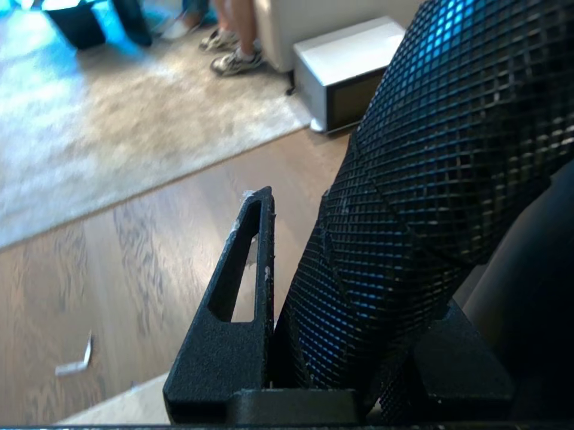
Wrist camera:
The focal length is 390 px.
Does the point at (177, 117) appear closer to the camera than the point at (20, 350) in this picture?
no
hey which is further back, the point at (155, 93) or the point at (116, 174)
the point at (155, 93)
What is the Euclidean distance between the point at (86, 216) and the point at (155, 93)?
2.7 feet
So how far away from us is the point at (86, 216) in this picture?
5.2 feet
